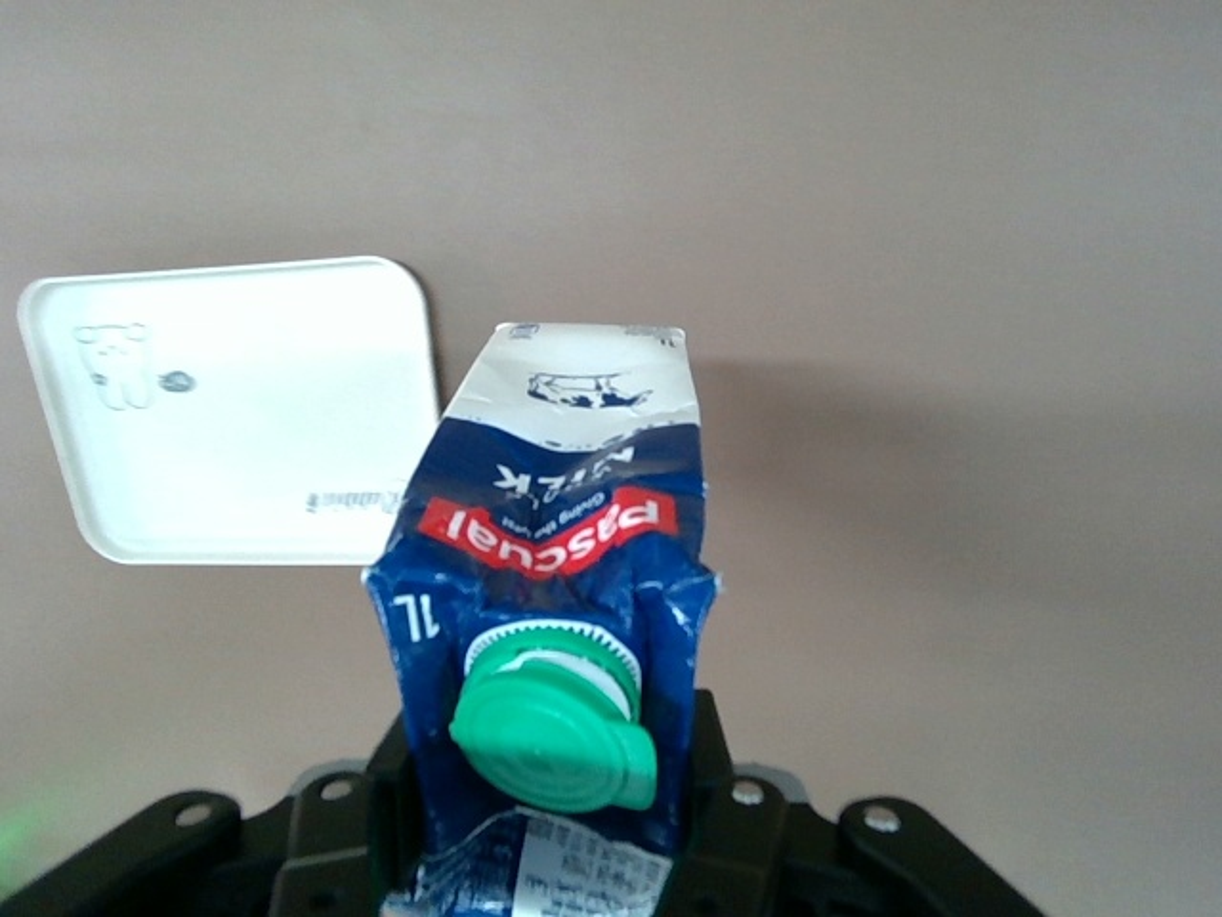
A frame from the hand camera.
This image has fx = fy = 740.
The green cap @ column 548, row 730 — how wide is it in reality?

3 centimetres

